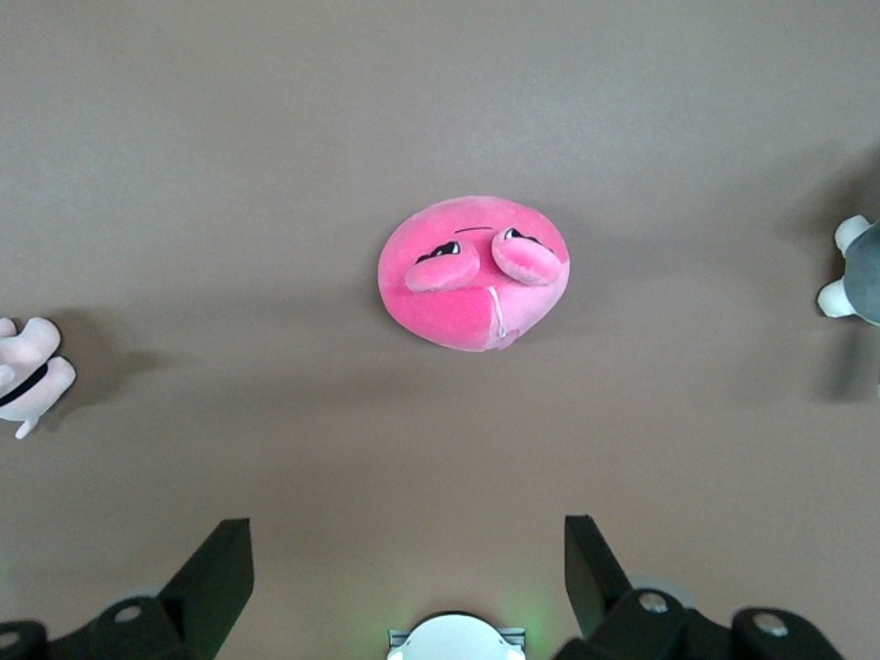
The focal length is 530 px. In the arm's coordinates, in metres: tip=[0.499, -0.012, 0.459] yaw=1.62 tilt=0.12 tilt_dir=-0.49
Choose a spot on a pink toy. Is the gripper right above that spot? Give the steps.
Pink toy: at (475, 267)
Going straight down, the gripper lands at: (450, 319)
Gap right in the image ~ 0.022 m
Gap up in the image ~ 0.052 m
Image right, in the arm's axes = (cos(yaw), sin(yaw)) = (cos(1.62), sin(1.62)) = (-0.049, 0.999)
Image up, in the arm's axes = (-sin(yaw), cos(yaw)) = (-0.999, -0.049)
Move = gap right * image right + gap up * image up = 0.022 * (-0.049, 0.999) + 0.052 * (-0.999, -0.049) = (-0.053, 0.019) m
New position = tip + move = (0.499, -0.012) + (-0.053, 0.019) = (0.446, 0.007) m
Length of the move = sqrt((-0.053)**2 + 0.019**2) = 0.056 m
Lined up (within 0.02 m)? 0.056 >= 0.02, so no
